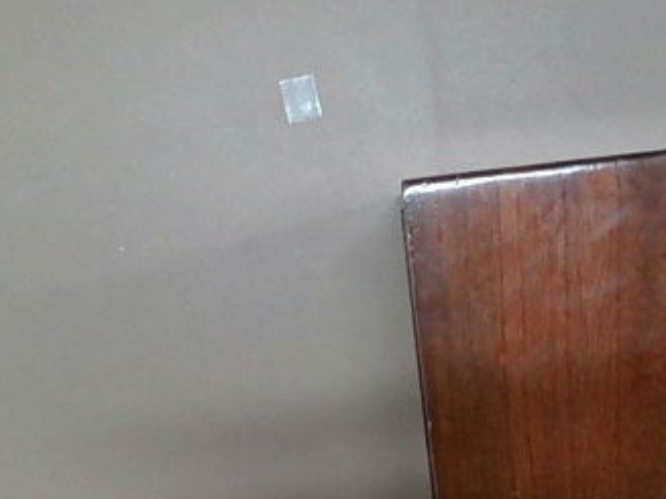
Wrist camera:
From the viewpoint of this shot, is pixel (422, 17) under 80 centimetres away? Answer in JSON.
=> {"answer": true}
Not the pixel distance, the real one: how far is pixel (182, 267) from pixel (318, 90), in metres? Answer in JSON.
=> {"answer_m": 0.158}
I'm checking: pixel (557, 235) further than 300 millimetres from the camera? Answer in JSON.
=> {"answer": true}
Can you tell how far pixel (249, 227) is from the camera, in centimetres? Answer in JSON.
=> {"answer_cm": 57.4}
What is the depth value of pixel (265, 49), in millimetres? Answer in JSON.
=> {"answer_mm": 571}
